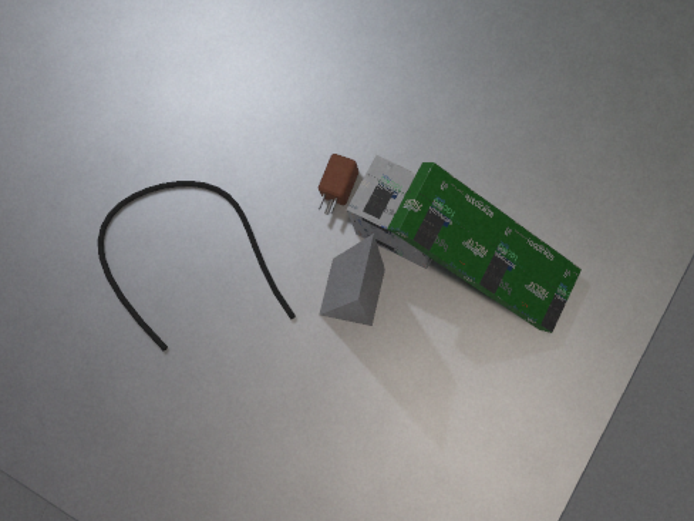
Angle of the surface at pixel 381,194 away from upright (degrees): 90
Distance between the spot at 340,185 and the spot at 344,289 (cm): 12
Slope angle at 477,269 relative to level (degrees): 37
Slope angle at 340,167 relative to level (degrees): 0
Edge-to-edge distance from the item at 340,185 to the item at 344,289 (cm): 4
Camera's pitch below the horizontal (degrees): 76
